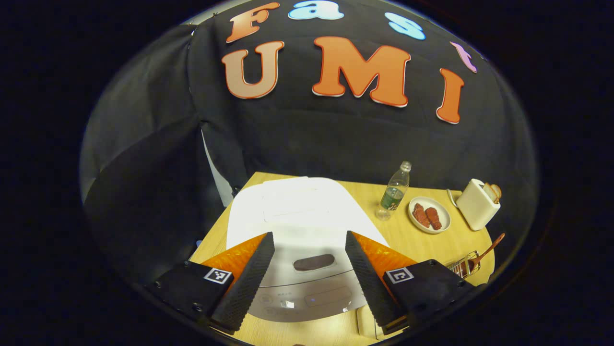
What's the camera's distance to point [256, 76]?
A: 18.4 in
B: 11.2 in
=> A
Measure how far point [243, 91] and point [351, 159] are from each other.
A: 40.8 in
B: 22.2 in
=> B
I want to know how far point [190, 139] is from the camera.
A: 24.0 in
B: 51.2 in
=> A
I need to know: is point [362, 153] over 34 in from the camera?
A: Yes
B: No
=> B
